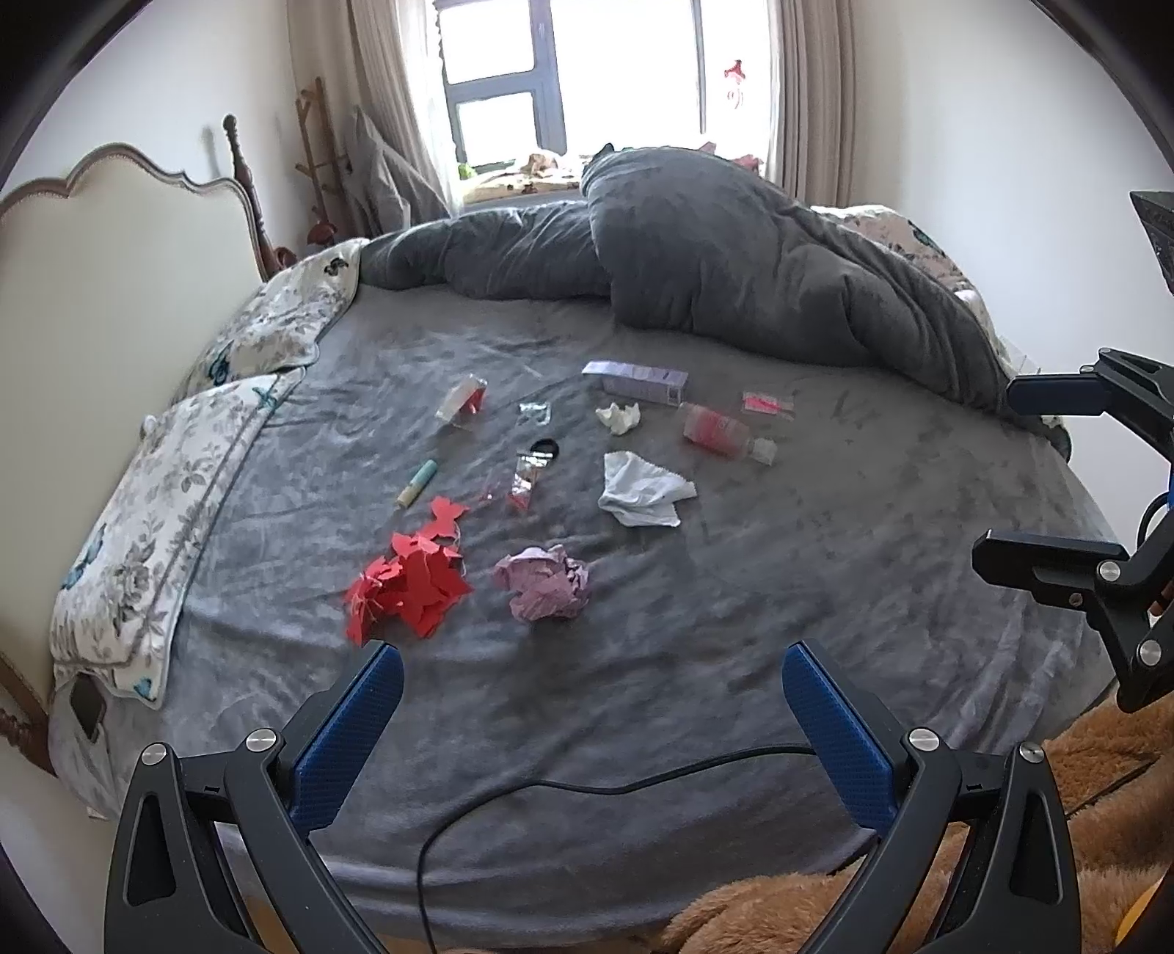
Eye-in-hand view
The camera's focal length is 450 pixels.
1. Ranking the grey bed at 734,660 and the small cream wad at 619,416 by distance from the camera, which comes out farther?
small cream wad
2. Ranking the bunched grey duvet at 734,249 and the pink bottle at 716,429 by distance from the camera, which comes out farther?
bunched grey duvet
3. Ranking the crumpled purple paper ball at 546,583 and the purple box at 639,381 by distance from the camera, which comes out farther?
purple box
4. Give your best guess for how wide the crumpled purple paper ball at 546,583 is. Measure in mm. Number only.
70
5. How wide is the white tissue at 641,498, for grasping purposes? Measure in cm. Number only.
8.7
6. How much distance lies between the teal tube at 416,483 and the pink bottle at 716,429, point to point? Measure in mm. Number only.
350
